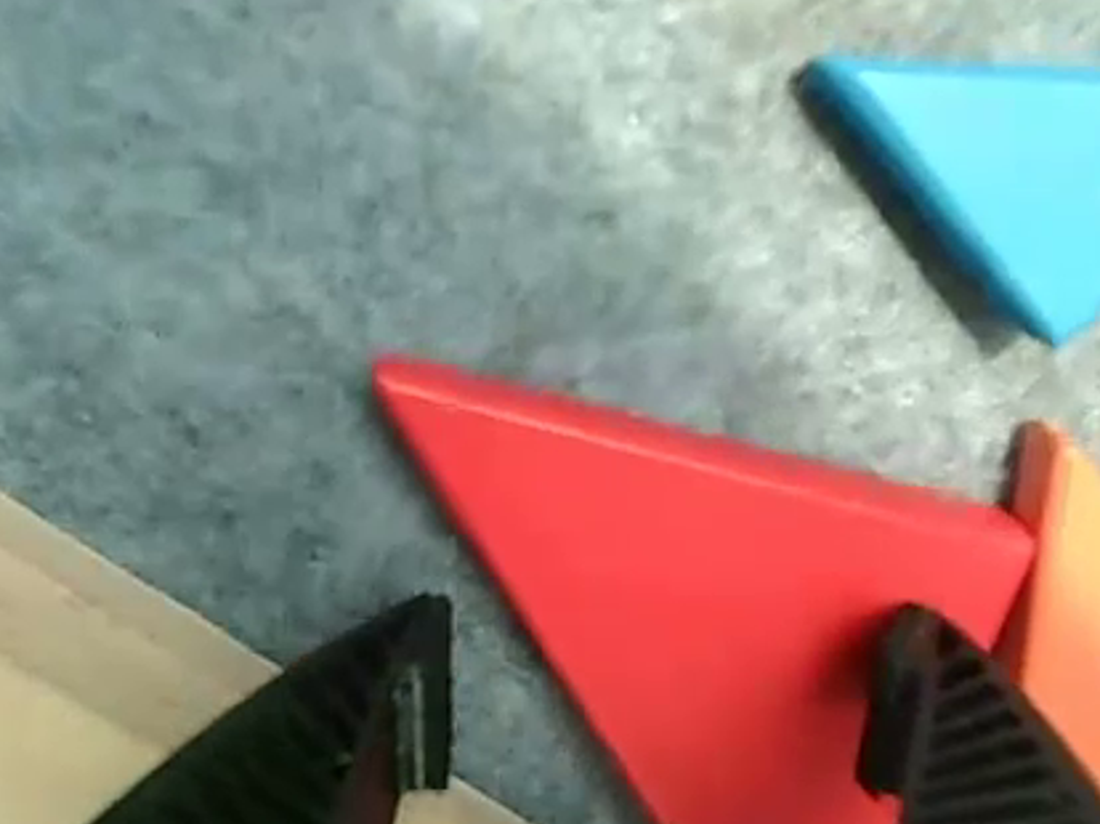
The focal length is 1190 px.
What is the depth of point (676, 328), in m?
0.122
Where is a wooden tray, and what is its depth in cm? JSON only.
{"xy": [17, 679], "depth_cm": 13.1}
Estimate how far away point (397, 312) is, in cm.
12.1
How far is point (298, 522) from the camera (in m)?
0.128
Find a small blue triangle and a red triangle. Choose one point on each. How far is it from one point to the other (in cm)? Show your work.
Small blue triangle: at (1064, 182), depth ≈ 10.8 cm
Red triangle: at (702, 580), depth ≈ 12.2 cm
Offset across the image ≈ 4.9 cm
Depth offset = 12.2 − 10.8 = 1.4 cm
Total distance = √(offset across the image² + depth offset²) = √(4.9² + 1.4²) = 5.1 cm
